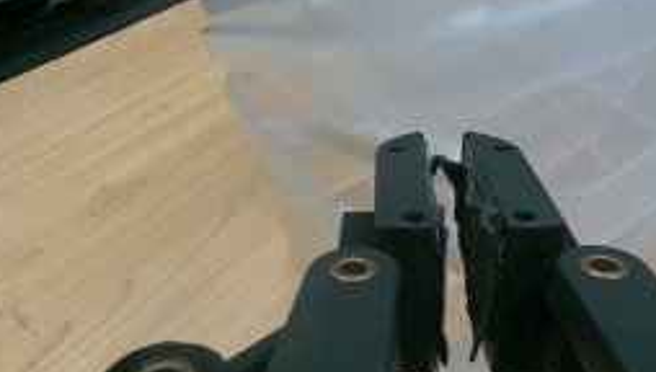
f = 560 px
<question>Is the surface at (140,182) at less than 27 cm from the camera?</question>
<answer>Nope.</answer>
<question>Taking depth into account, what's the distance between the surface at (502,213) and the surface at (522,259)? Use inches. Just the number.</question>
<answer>0.3</answer>
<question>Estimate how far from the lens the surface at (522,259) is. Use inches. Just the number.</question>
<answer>3.3</answer>
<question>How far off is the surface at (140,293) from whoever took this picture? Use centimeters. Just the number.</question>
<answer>29.3</answer>
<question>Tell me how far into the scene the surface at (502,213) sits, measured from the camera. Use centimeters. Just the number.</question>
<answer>8.9</answer>
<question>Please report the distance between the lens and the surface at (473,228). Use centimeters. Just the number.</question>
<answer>10.2</answer>
